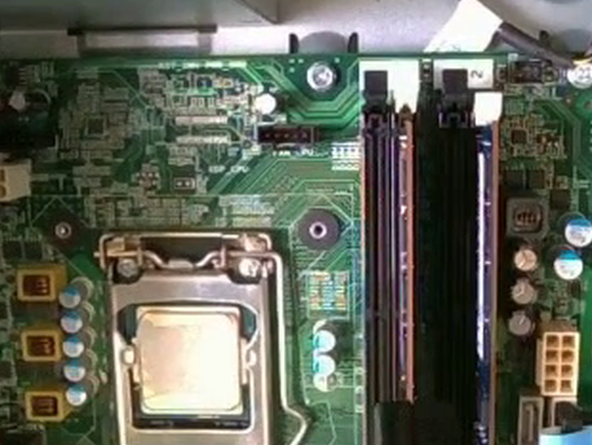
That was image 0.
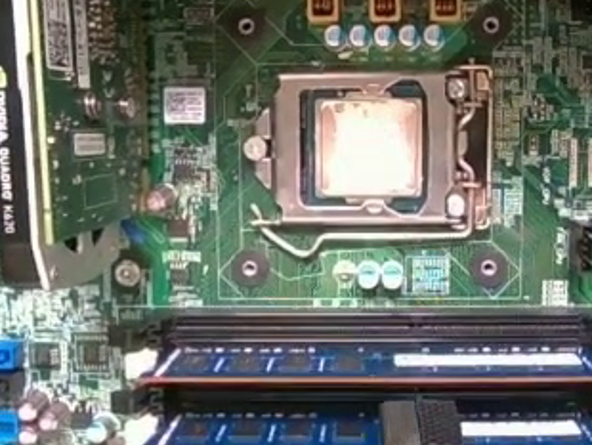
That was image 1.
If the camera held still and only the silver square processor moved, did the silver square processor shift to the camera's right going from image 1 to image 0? No
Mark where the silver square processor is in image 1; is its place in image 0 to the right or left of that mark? Left
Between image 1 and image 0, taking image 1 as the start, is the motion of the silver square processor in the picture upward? No
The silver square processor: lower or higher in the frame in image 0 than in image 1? Lower
